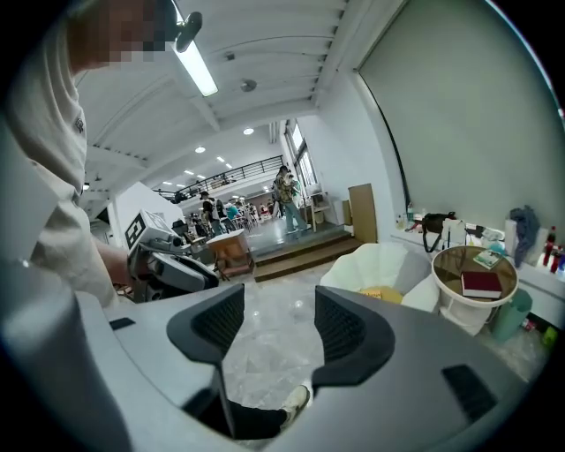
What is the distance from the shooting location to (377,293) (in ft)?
2.56

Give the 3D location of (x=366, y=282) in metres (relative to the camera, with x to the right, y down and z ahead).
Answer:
(0.706, 0.492, 0.959)

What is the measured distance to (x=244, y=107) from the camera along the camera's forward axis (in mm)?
1894

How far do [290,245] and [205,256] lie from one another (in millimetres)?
1528

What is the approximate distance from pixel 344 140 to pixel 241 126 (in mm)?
1813

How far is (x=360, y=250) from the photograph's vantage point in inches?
43.77

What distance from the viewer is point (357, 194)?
1.98 meters

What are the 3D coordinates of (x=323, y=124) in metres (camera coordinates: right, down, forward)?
(0.802, -1.938, 2.197)

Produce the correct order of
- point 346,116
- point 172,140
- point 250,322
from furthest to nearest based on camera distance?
point 172,140 → point 346,116 → point 250,322

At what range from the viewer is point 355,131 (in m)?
1.49

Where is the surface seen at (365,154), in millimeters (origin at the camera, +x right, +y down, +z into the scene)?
(1109, -933, 1489)

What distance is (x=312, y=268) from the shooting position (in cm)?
190.0

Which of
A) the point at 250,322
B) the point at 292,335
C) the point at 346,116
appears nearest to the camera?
the point at 292,335

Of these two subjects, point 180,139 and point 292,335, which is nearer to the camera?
point 292,335

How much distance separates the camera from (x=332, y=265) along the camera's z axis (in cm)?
182.1

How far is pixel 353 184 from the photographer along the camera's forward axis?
6.605ft

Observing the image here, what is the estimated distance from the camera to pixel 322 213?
3323 mm

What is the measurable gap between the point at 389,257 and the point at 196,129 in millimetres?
3473

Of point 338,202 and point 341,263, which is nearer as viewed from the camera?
point 341,263

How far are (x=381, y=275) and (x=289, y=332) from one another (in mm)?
907

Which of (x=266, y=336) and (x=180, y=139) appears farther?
(x=180, y=139)

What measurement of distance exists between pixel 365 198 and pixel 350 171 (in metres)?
0.55

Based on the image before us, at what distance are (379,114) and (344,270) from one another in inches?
73.40
